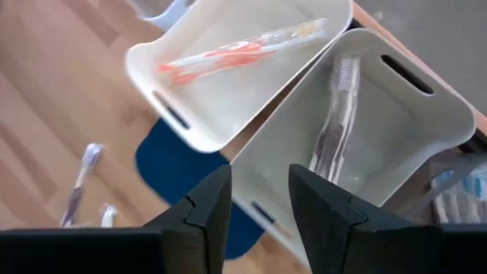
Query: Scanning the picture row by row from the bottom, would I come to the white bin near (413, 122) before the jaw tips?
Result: no
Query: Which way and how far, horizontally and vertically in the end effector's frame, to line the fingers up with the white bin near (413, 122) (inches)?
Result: right 7.1 inches, down 1.1 inches
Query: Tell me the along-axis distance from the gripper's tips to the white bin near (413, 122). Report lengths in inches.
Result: approx. 6.5 inches
